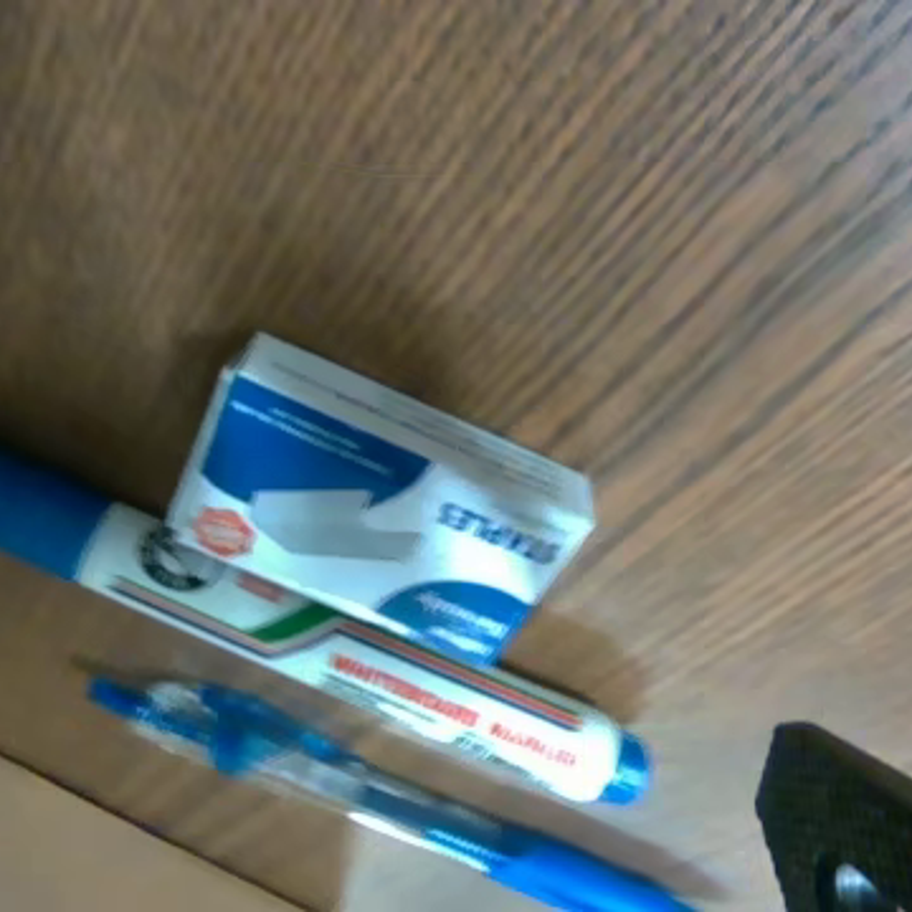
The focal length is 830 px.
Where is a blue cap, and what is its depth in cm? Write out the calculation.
Position in the image: (629, 784)
Edge pixels: (619, 804), (641, 742)
Apparent size = sqrt((641 - 619)**2 + (804 - 742)**2) = 66 px
Actual size ~ 1.1 cm
Distance from the camera = focal length * actual size / apparent size = 830 * 1.1 / 66 = 13.8 cm
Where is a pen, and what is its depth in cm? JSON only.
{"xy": [209, 720], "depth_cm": 16.1}
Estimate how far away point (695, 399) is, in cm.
11.1
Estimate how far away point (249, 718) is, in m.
0.16
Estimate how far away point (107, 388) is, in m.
0.13
